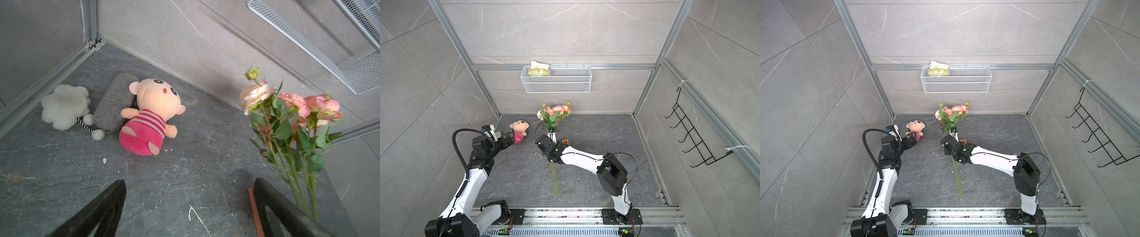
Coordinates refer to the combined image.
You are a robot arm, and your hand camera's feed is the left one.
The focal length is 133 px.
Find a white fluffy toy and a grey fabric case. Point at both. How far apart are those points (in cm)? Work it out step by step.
White fluffy toy: pixel (64, 106), depth ≈ 25.2 cm
Grey fabric case: pixel (115, 103), depth ≈ 30.0 cm
Gap across the image ≈ 7.1 cm
Depth gap = 30.0 - 25.2 = 4.8 cm
Total distance = √(gap across the image² + depth gap²) = √(7.1² + 4.8²) = 8.6 cm
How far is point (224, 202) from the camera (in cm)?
33.6
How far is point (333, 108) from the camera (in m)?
0.235
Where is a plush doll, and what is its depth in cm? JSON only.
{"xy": [151, 115], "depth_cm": 28.7}
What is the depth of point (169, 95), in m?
0.314
